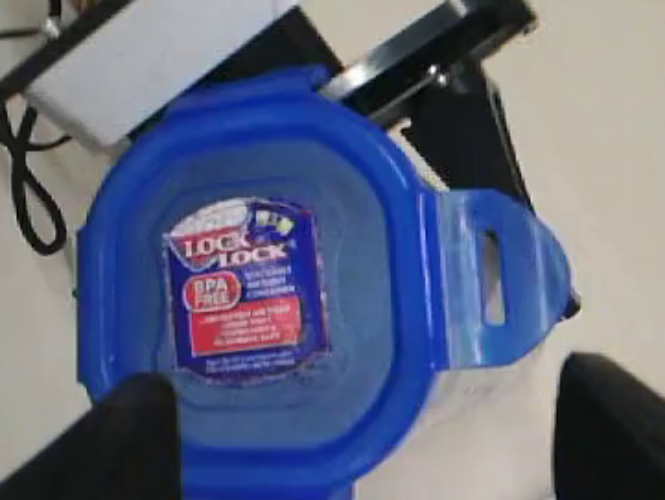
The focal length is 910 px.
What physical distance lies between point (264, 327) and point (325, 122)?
0.145 feet

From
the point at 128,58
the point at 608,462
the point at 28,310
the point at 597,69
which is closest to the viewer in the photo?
the point at 608,462

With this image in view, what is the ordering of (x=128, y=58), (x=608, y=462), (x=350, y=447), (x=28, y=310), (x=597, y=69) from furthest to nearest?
(x=597, y=69), (x=28, y=310), (x=128, y=58), (x=350, y=447), (x=608, y=462)

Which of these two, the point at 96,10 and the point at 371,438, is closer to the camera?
the point at 371,438

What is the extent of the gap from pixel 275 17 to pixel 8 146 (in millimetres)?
205

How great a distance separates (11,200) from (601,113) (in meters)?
0.251

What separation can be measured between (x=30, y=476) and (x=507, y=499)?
0.278m

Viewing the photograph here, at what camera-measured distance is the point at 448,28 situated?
0.210m

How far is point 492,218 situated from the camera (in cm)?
18.2

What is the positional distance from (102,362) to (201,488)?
0.128ft

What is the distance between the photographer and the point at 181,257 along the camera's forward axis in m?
0.186

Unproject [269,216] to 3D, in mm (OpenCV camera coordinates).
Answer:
(-13, -7, 184)

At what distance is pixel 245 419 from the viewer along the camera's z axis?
17.0 centimetres

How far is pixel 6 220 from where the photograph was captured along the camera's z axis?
1.186 feet

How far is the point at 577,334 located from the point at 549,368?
1.8cm

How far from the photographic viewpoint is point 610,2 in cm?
41.5

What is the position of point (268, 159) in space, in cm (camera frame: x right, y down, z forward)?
(-1.4, -1.9, 19.1)

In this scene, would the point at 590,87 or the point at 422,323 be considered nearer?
the point at 422,323

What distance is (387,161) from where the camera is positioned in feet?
0.587

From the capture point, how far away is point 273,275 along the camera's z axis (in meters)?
0.179

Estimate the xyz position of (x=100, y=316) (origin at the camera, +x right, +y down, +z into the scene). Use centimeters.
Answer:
(-4.9, 1.4, 19.2)

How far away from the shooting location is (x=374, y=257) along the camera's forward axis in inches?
6.94

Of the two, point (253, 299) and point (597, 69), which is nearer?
point (253, 299)
